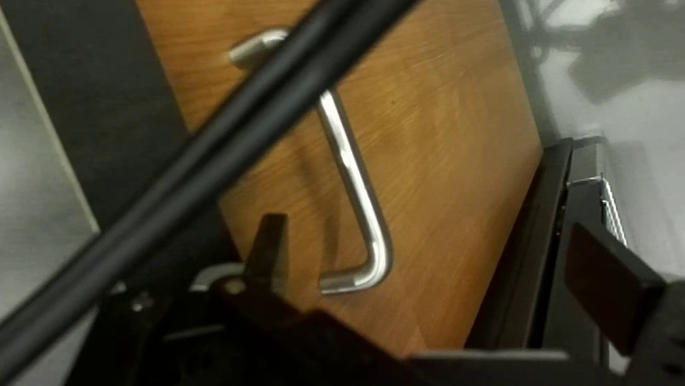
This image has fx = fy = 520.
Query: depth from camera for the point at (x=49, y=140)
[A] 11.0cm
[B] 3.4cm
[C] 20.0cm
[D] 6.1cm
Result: A
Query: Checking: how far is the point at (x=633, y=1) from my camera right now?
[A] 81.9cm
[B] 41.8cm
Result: A
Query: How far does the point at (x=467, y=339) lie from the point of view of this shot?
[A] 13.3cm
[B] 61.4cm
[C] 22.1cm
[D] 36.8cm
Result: D
